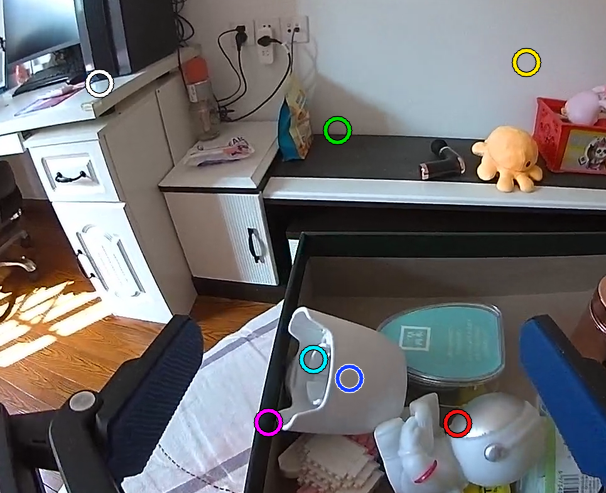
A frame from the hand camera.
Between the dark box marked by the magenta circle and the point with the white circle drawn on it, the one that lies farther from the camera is the point with the white circle drawn on it.
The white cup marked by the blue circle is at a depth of 0.15 m.
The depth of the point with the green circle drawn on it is 1.23 m.
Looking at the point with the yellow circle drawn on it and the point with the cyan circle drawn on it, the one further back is the point with the yellow circle drawn on it.
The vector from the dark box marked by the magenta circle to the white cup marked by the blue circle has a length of 0.04 m.
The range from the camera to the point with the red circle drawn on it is 0.14 m.
